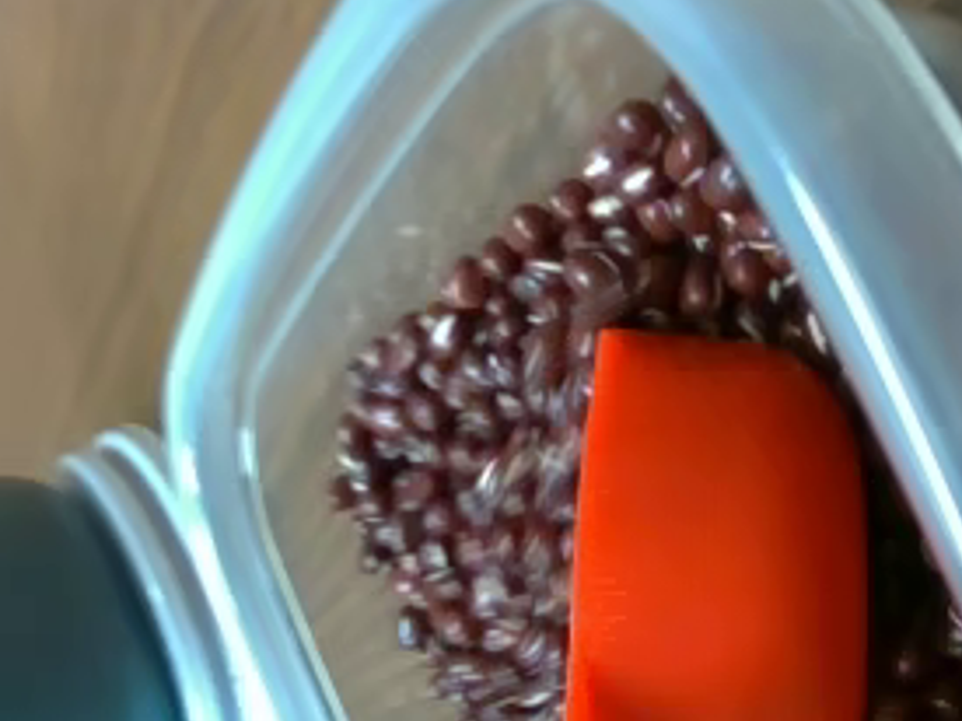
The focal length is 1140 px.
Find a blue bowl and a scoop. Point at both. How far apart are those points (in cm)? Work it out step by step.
Blue bowl: pixel (29, 649), depth ≈ 34.4 cm
Scoop: pixel (715, 687), depth ≈ 10.9 cm
Offset in the image plane ≈ 18.6 cm
Depth offset = 34.4 - 10.9 = 23.5 cm
Distance = √(offset in the image plane² + depth offset²) = √(18.6² + 23.5²) = 30.0 cm
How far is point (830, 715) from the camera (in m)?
0.114
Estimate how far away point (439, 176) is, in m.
0.135
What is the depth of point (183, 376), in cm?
17.4
